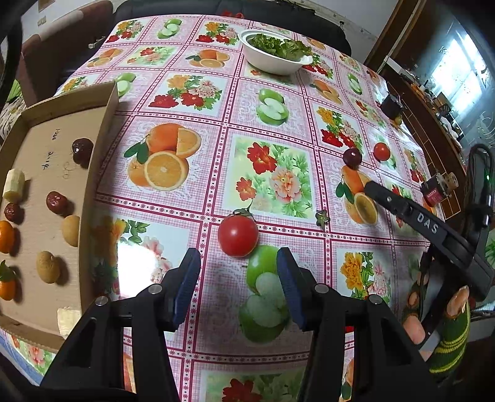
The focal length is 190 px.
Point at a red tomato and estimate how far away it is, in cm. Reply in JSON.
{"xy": [237, 236], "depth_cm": 14.1}
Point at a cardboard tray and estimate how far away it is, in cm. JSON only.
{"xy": [94, 173], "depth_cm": 14.1}
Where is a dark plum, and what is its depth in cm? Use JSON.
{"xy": [83, 150], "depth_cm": 14.3}
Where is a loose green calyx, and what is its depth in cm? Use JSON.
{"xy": [322, 216], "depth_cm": 18.5}
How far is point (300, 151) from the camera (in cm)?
22.4
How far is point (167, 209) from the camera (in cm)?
16.3
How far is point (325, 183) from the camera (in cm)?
21.1
